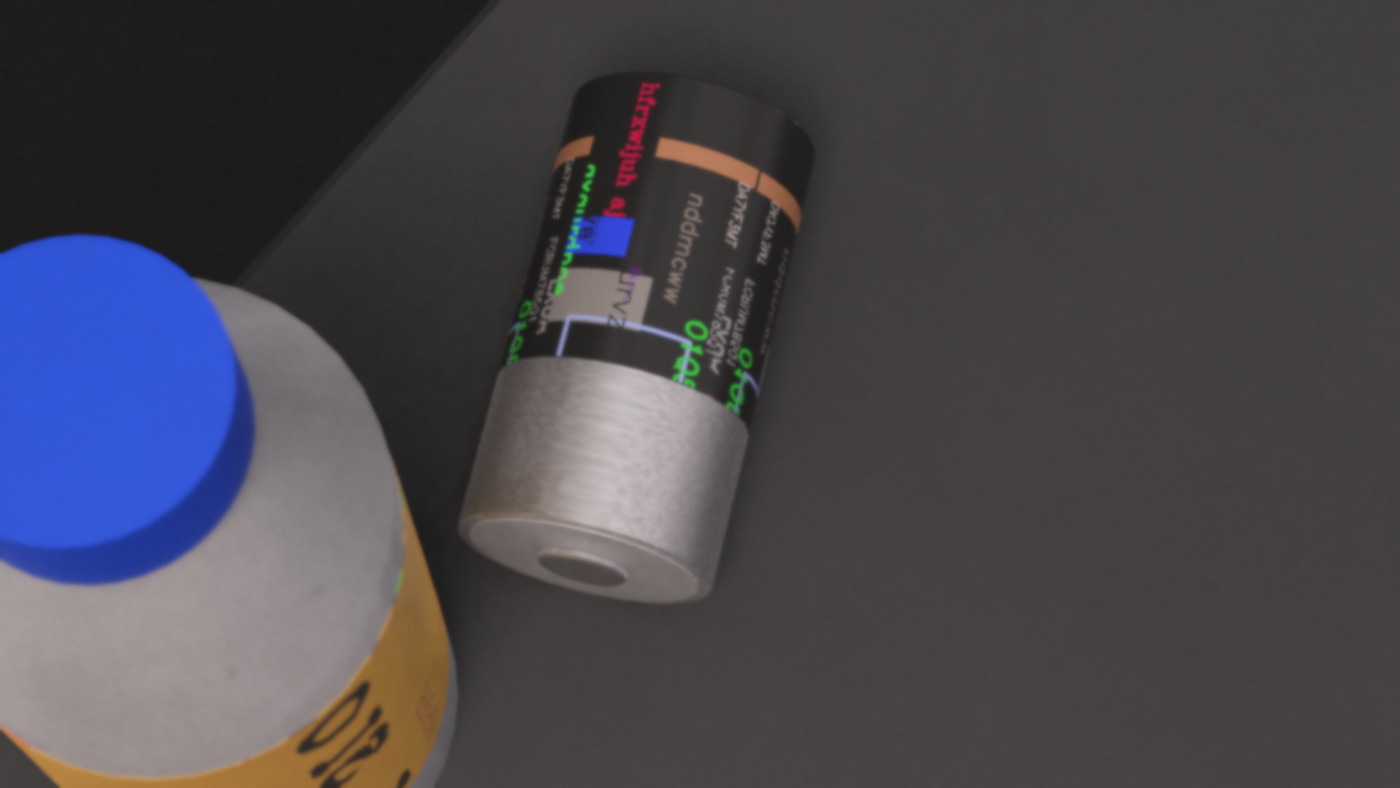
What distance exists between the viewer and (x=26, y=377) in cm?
27.8

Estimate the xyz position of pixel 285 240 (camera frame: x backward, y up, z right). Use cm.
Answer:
(-41.6, 2.1, -5.6)

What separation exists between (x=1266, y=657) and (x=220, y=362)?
0.563 feet

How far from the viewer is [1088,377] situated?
0.410 meters

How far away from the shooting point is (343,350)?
0.411 m

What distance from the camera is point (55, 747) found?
30.9 cm

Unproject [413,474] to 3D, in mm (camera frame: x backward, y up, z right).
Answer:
(-406, -11, -38)

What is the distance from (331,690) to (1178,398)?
14.1 centimetres

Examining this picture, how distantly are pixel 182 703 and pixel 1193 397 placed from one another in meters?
0.162

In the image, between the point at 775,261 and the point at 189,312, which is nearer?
the point at 189,312

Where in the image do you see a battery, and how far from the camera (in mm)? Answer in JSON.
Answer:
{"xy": [640, 339], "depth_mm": 377}

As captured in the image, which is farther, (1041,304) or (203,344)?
(1041,304)

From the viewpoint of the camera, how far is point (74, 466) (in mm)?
275

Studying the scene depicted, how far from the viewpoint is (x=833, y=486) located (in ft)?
1.329

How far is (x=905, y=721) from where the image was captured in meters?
0.395

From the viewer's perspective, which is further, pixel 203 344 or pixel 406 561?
pixel 406 561

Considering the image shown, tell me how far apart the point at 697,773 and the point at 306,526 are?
0.350ft

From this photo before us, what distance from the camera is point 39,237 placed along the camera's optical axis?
2.857 ft
